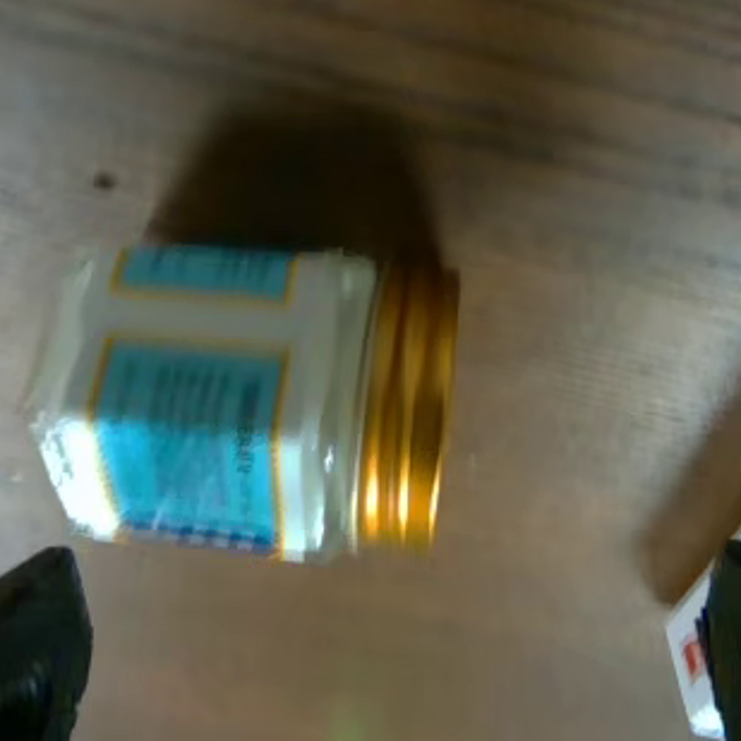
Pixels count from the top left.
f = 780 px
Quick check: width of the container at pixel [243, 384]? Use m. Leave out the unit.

0.049

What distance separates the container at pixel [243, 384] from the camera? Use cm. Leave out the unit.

9.0

